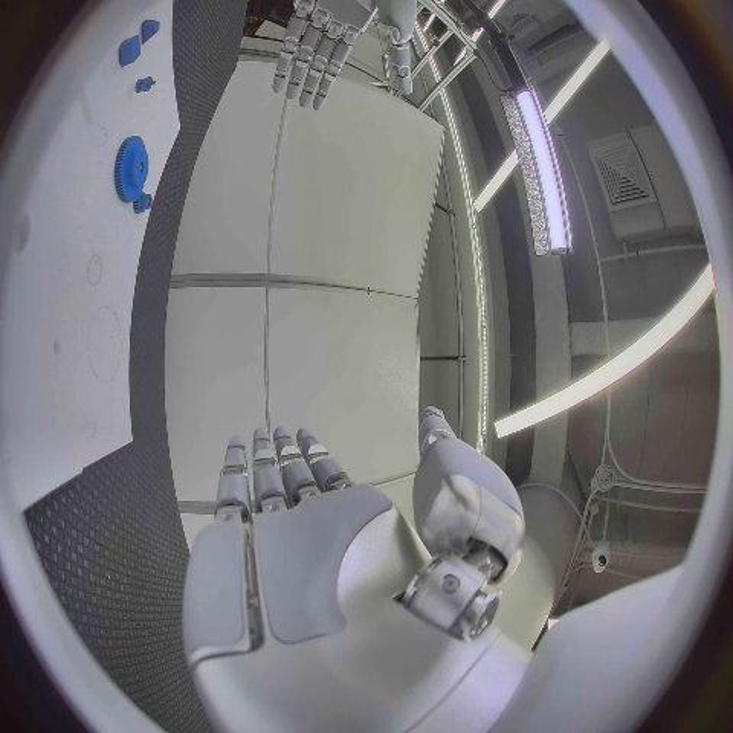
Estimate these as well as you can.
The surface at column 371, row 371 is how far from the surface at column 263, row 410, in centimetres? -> 63.0cm
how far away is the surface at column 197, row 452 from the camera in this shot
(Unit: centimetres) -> 77.0cm
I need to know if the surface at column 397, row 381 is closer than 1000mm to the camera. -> no
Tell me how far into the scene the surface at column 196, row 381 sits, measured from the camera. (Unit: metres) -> 0.786m
